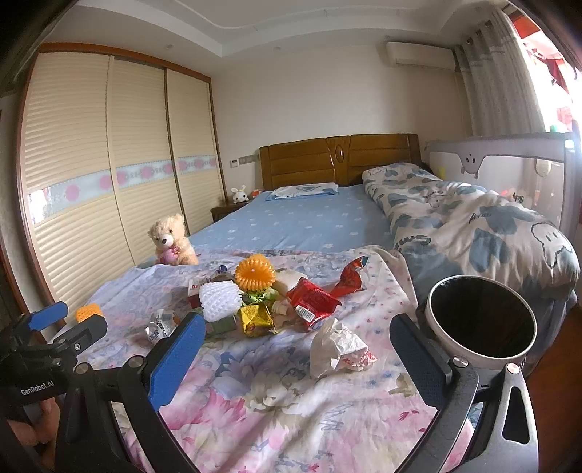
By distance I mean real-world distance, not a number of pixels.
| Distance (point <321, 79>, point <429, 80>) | 125 cm |
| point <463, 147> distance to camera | 109 cm |
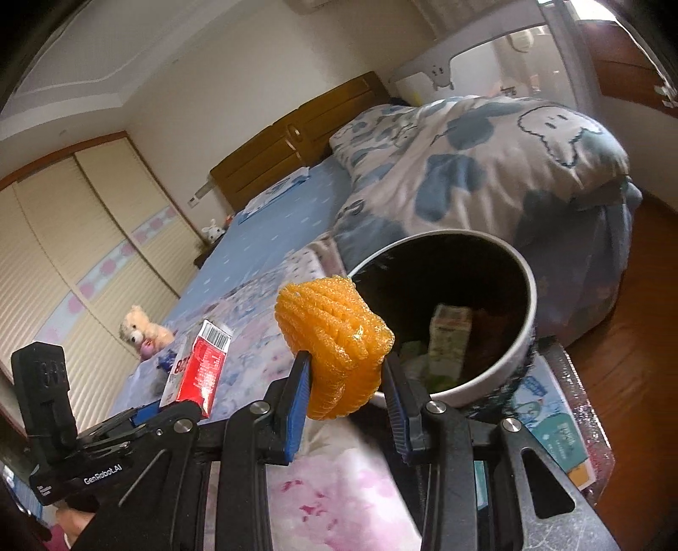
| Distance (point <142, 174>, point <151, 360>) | 242 cm |
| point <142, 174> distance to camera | 188 cm |
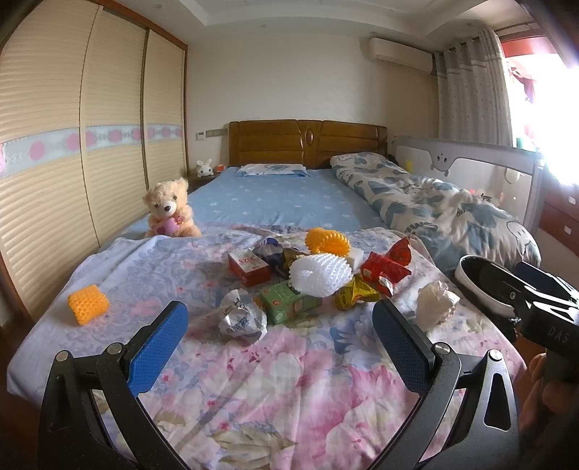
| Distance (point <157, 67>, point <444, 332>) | 266 cm |
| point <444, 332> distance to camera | 24 cm |
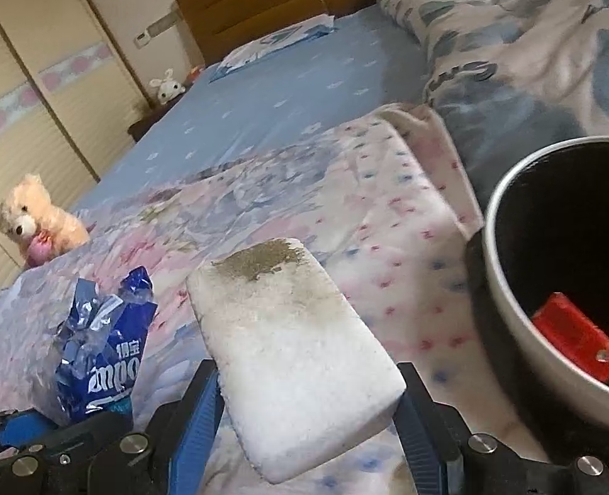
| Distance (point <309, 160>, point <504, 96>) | 21 cm |
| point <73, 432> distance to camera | 13 cm |
